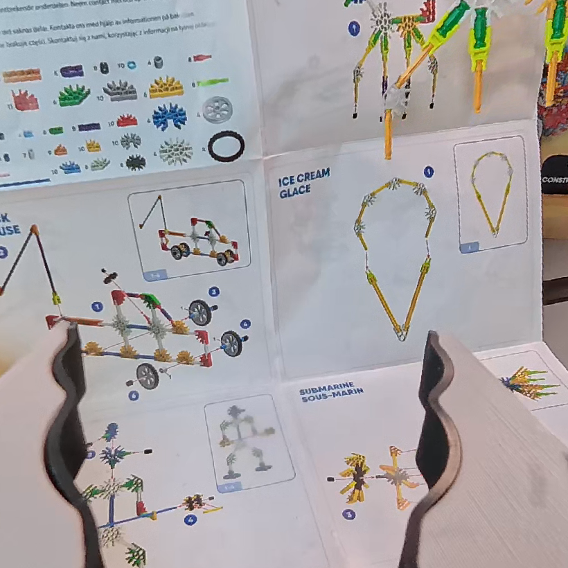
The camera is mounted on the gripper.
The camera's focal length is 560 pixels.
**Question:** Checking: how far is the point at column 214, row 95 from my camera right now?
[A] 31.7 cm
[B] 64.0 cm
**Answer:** A

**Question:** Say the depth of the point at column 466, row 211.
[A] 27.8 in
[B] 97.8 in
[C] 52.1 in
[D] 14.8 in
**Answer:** D

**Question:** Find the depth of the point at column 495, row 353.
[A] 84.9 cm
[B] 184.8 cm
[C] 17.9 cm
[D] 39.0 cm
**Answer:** D

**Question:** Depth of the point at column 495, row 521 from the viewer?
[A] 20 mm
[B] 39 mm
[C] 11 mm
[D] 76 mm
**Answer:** D

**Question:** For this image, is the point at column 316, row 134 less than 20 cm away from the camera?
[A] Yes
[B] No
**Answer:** B

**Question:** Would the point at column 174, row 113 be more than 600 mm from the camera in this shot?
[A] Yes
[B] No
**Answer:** B

